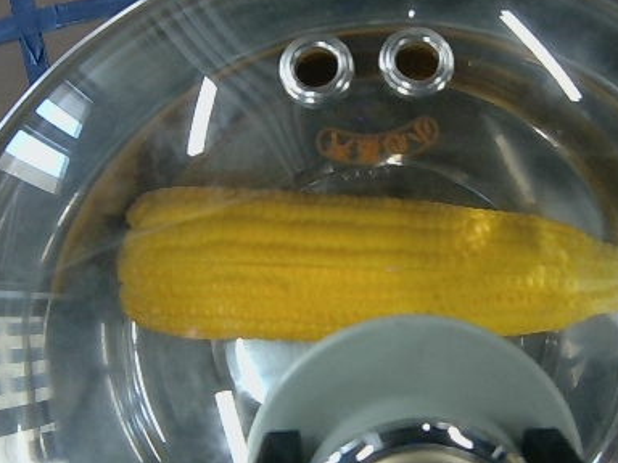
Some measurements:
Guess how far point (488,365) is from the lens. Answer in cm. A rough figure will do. About 15 cm.
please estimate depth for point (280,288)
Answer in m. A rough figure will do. I'd say 0.23 m.
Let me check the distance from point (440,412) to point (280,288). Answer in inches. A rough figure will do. About 4 in.
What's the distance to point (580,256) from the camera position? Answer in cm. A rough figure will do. Somewhere near 24 cm.
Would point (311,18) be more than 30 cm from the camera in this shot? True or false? false
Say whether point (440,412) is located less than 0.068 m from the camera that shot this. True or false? false
